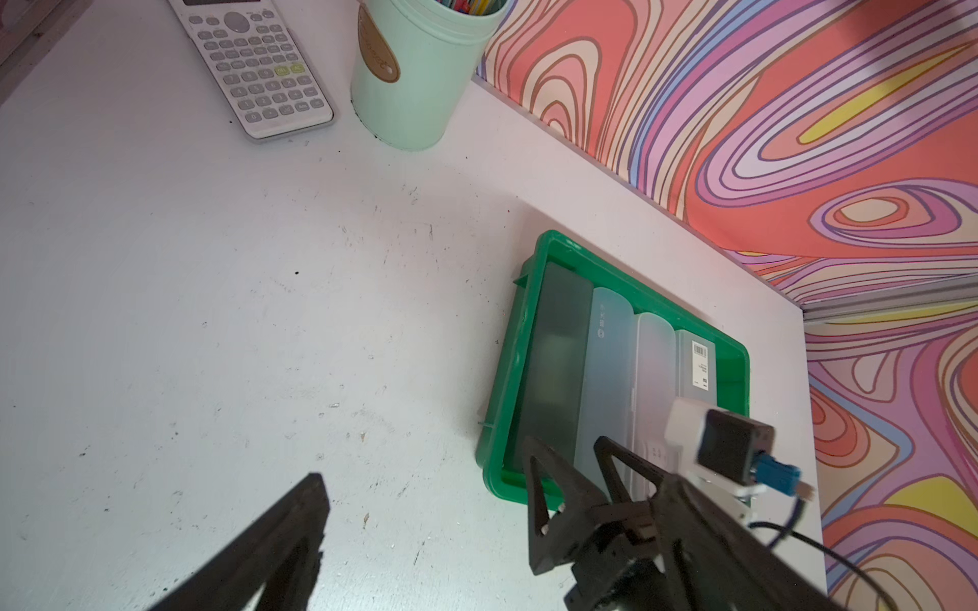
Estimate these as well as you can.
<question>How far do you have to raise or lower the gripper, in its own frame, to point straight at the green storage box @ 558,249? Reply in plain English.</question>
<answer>It's 3.4 cm down in the gripper's frame.</answer>
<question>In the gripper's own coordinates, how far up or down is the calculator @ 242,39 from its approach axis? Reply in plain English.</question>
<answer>It's 14.5 cm up in the gripper's frame.</answer>
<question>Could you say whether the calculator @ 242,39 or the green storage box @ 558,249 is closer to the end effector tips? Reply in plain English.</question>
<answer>The green storage box is the nearer one.</answer>
